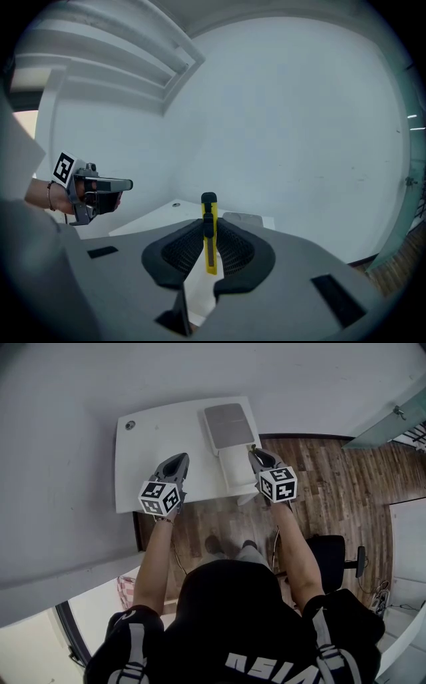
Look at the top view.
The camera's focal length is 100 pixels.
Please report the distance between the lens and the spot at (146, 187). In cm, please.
78.5 cm.
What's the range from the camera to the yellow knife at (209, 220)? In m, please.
0.100 m.
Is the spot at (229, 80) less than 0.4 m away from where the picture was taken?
Nope.
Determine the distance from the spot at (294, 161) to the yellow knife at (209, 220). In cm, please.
64.0 cm.
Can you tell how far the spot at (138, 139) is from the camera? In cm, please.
71.8 cm.
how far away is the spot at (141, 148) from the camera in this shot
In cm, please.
74.9 cm.
